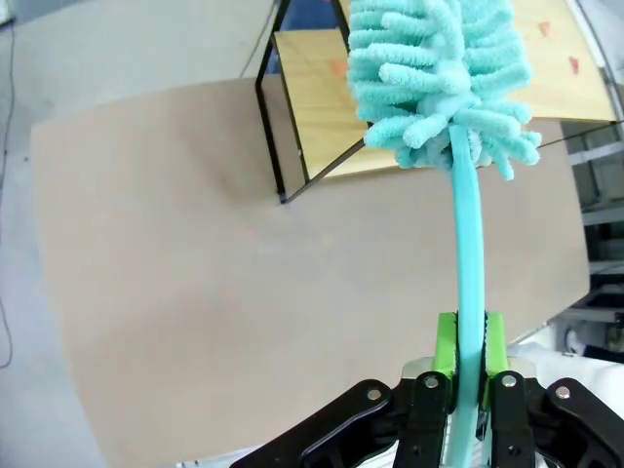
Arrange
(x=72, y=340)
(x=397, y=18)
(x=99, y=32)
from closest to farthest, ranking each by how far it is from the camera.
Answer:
(x=397, y=18) < (x=72, y=340) < (x=99, y=32)

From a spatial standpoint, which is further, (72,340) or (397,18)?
(72,340)

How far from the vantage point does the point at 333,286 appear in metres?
0.58

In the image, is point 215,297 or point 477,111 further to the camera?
point 215,297

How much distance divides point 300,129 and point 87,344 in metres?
0.40

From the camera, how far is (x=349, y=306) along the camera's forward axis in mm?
582

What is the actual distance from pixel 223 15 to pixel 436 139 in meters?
1.55

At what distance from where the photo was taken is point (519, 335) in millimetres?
673

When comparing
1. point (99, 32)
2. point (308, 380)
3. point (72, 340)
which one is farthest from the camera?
point (99, 32)

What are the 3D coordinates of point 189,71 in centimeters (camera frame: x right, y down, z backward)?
(-50.5, -70.2, -118.8)

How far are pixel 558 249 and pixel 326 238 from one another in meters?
0.63

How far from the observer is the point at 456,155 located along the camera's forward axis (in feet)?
0.42

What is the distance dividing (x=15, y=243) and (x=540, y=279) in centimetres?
157.1

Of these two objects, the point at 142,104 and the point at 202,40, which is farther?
the point at 202,40

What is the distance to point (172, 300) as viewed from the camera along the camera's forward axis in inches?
18.33

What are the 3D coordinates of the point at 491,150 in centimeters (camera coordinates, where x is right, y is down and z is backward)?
(7.6, -4.5, -13.9)

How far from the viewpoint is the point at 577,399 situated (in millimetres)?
80

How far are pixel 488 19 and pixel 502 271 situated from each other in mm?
643

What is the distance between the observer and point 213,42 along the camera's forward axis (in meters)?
1.23

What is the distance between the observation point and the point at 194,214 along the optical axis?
490 mm

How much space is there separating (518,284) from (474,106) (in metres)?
0.69

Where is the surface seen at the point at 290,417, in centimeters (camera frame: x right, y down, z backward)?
(-4.7, 26.6, -52.2)

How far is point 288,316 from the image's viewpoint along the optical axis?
0.54 m
